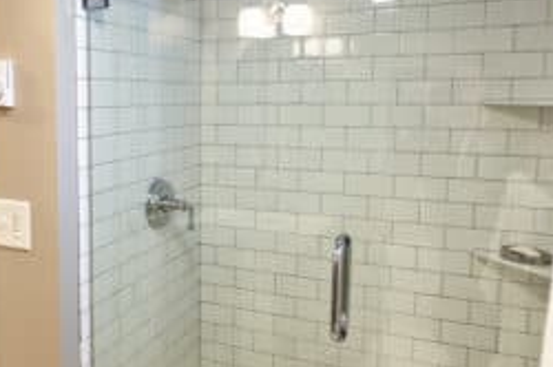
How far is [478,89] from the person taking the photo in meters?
2.16

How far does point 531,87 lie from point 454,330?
0.90 metres

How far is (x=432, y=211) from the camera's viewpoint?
2.25 m

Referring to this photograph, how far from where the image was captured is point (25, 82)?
57.0 inches

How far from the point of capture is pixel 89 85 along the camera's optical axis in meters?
1.60

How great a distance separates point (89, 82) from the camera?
5.23 feet

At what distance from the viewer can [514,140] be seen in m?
2.16

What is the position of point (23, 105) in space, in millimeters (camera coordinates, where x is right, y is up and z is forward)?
(-725, 225, 1458)

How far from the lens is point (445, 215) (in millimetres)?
2242

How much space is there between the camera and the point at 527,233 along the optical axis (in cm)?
220

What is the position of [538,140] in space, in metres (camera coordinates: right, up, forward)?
(0.84, 0.15, 2.15)

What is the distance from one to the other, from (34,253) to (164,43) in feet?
3.13

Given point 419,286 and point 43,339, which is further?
point 419,286

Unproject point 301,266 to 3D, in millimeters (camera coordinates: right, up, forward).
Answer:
(71, -324, 2301)

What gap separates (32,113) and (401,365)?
5.47ft

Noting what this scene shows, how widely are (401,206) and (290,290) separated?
0.53 meters

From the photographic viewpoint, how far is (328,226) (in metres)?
2.25

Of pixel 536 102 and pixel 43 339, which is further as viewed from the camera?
pixel 536 102

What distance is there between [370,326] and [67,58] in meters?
1.53

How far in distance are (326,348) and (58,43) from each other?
5.15ft

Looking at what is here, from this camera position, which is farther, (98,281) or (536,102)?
(536,102)
